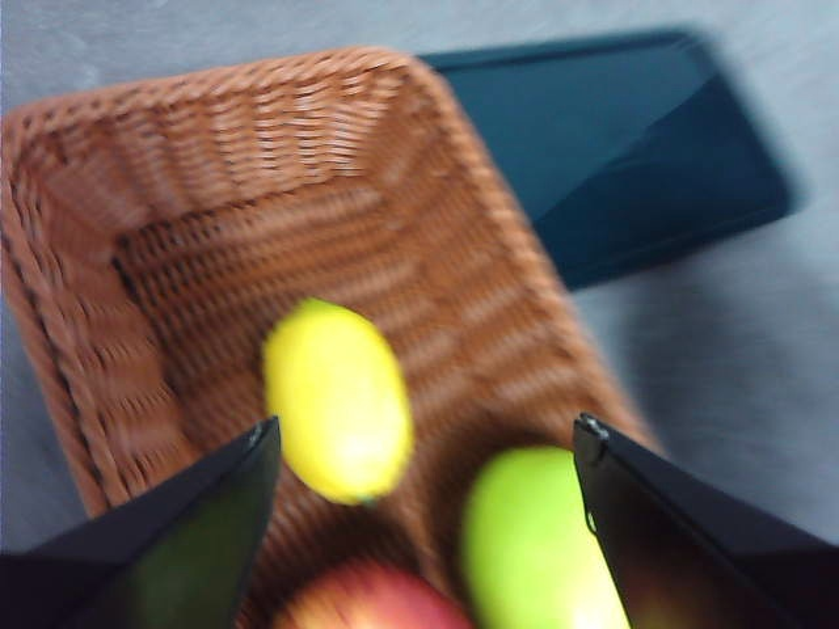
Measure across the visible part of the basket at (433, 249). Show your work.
Physical size: about 20.1 cm
Opposite edges: (65, 452), (516, 203)
Size in pixels = sqrt((516 - 65)^2 + (452 - 203)^2) = 515 px
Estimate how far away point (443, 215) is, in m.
0.292
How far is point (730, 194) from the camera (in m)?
0.399
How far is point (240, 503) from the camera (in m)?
0.106
